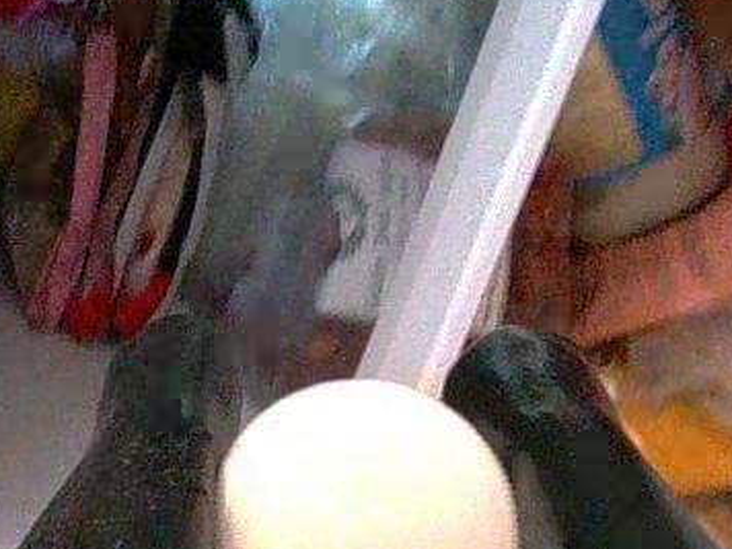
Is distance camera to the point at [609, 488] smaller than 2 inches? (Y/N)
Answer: N
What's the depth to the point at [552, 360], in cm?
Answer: 8.6 centimetres
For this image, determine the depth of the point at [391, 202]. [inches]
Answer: 13.1 inches
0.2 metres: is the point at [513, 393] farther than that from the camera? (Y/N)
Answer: N
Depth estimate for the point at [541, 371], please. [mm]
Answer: 84 millimetres
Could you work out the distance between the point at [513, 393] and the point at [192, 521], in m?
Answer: 0.034 metres
